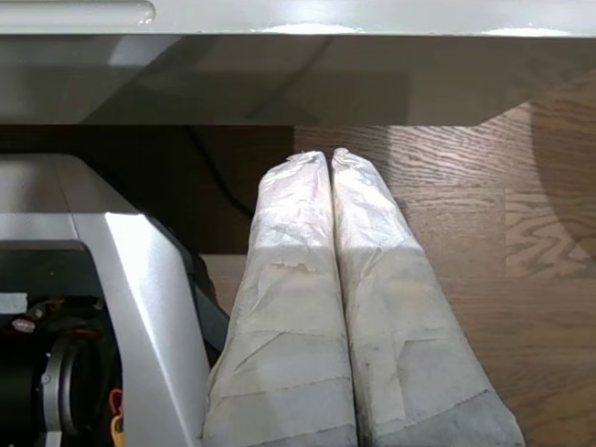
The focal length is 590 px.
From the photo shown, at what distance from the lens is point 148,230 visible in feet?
1.949

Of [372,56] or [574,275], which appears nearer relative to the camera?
[372,56]

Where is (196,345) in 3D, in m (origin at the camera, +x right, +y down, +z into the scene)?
(-0.104, 0.124, 0.600)

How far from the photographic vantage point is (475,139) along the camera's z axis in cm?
84.5

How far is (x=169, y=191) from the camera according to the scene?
2.729 ft

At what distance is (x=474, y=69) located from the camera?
1.019 feet

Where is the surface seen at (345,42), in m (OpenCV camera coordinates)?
(0.021, -0.081, 0.264)

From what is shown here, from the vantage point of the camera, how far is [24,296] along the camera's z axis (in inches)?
23.19

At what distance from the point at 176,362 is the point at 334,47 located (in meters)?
0.410

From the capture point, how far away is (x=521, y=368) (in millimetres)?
839

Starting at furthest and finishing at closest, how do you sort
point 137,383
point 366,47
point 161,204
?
1. point 161,204
2. point 137,383
3. point 366,47

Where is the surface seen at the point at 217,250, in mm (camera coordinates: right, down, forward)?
(-115, 37, 832)

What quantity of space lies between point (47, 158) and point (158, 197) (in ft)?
0.820

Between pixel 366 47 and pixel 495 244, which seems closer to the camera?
pixel 366 47

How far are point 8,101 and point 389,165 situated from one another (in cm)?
56.5

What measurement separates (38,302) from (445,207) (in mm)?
542

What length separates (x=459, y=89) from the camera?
1.153 ft

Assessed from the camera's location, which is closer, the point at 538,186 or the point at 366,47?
the point at 366,47

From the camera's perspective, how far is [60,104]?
1.274 feet

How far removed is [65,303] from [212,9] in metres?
0.471

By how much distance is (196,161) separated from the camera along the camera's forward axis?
0.834m

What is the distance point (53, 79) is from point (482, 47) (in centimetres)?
23.0

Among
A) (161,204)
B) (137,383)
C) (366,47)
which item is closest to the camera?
(366,47)
